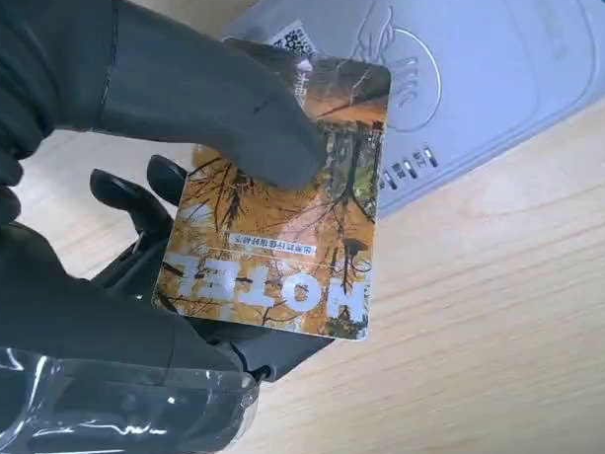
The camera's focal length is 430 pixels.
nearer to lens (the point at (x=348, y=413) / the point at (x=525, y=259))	point at (x=525, y=259)
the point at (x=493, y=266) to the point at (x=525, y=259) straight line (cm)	1.4
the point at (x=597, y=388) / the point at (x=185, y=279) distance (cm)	23.8
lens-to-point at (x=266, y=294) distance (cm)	11.1
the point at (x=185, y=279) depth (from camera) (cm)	11.2
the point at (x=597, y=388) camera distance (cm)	22.9
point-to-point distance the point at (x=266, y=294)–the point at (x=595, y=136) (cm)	13.6
